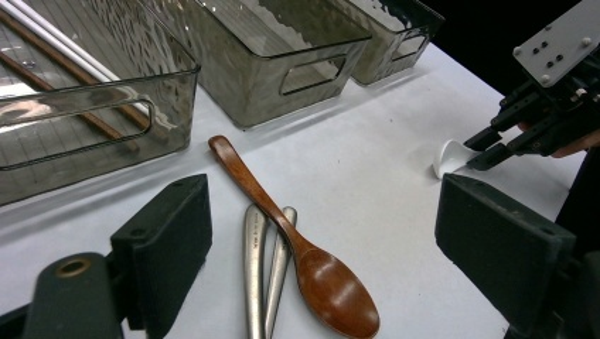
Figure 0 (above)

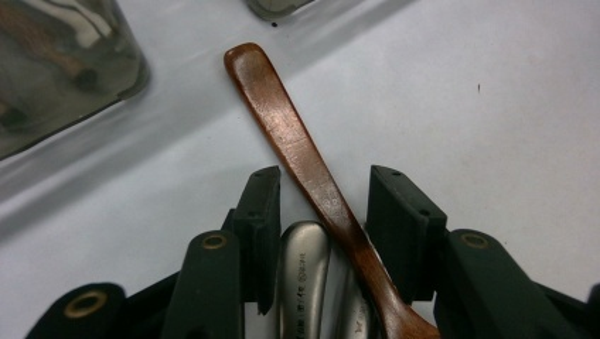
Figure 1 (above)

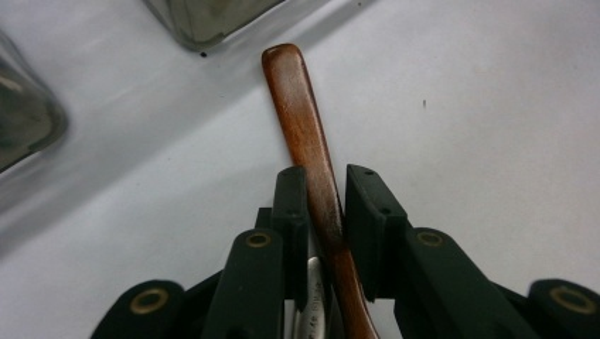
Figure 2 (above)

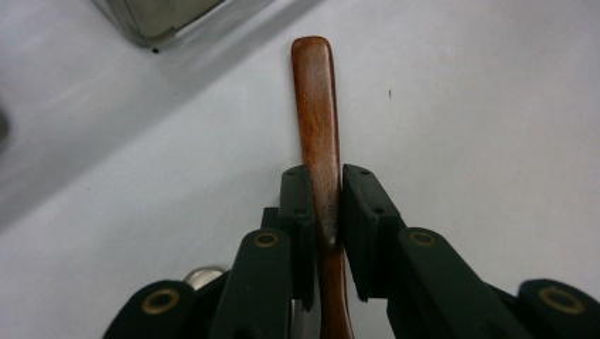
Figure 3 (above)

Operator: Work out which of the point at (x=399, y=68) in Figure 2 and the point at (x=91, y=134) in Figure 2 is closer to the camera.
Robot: That's the point at (x=91, y=134) in Figure 2.
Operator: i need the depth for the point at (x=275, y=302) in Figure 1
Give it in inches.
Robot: Close to 4 in.
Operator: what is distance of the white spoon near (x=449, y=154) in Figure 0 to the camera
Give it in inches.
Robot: The camera is 13 in from the white spoon near (x=449, y=154) in Figure 0.
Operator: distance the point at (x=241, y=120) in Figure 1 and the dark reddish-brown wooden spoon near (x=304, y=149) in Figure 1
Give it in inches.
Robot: ~1 in
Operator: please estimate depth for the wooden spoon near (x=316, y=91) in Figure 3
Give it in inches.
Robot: Looks like 4 in.
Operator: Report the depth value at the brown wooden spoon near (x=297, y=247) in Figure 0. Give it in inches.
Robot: Estimated at 8 in.
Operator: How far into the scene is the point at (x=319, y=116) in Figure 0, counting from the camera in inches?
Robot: About 13 in.
